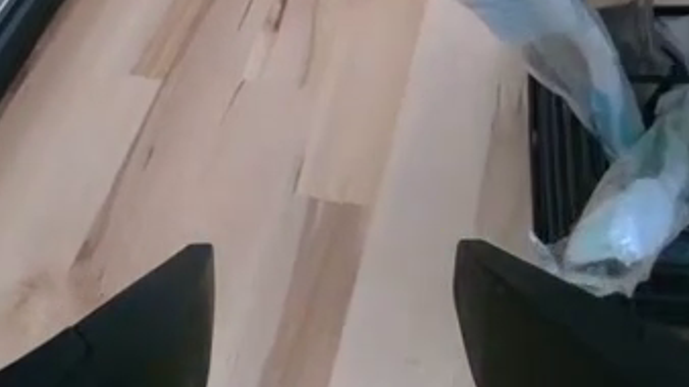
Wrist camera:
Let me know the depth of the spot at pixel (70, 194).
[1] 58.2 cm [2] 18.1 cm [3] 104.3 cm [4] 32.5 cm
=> 4
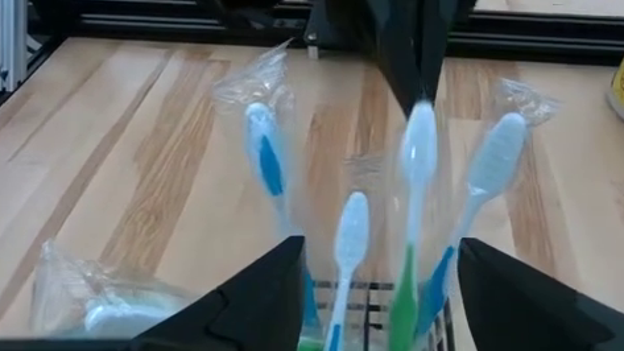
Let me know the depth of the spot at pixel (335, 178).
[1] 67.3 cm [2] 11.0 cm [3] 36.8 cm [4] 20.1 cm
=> 3
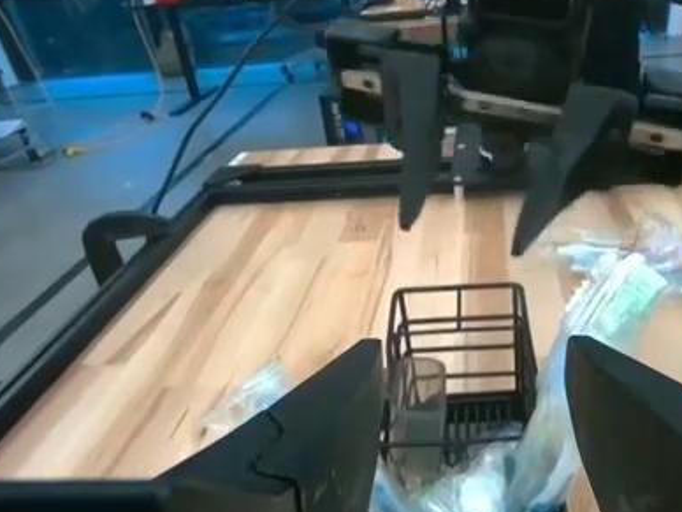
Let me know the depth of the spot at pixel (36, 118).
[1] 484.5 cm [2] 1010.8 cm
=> 1
